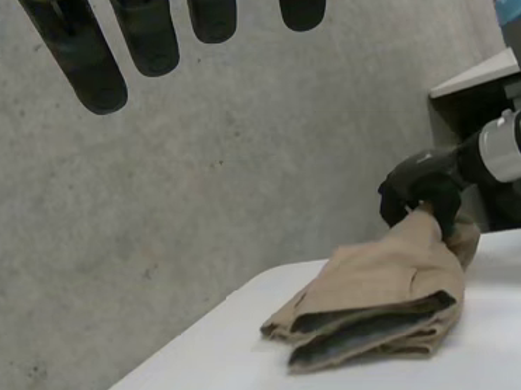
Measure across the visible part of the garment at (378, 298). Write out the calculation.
Actual size ≈ 12.9 cm
Edges: (353, 246), (407, 355)
Size in the image = sqrt((407 - 353)^2 + (355 - 246)^2) = 122 px
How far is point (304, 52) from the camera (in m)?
1.206
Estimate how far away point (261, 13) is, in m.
1.107
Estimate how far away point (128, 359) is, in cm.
76.1
